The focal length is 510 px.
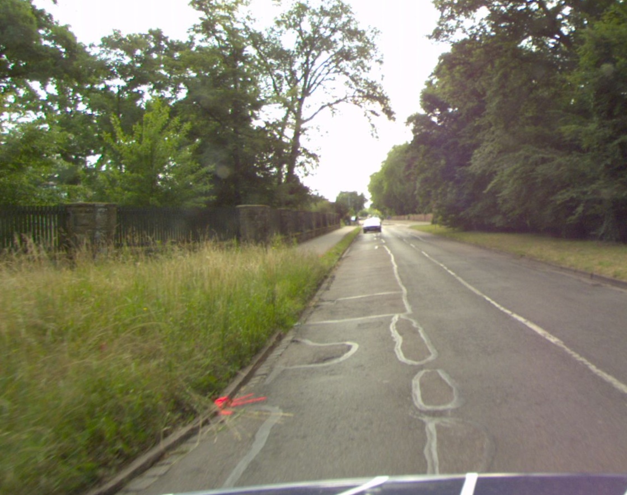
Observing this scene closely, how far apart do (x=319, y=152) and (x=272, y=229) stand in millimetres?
30070

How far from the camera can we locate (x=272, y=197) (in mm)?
34020

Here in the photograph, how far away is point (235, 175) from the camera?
103 ft

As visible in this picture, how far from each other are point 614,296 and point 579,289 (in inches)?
49.1

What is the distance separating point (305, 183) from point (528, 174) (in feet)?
111

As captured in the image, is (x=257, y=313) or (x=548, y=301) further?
(x=548, y=301)

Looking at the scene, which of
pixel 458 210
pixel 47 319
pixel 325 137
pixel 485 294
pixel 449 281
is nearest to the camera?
pixel 47 319

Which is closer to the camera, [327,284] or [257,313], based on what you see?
[257,313]

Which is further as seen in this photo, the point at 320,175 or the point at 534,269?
the point at 320,175

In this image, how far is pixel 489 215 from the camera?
31.7 meters

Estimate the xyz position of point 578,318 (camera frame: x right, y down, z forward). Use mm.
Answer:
(4138, 1170, 7294)

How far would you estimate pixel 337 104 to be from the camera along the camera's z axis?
5353cm

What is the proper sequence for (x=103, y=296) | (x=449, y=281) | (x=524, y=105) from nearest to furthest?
(x=103, y=296) → (x=449, y=281) → (x=524, y=105)

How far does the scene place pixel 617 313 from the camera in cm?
754

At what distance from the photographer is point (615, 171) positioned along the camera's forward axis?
47.1 ft

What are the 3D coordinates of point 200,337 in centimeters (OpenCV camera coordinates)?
(-106, 94, 608)

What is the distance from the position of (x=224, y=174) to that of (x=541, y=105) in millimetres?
18103

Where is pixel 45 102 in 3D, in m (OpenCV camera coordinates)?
(-32.73, -19.20, 79.84)

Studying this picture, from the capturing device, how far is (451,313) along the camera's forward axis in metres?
8.71

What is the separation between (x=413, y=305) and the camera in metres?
9.67

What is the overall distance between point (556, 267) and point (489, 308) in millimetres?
6782

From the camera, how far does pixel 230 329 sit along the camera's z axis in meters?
6.27

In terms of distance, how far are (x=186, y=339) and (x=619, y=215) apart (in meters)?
14.8
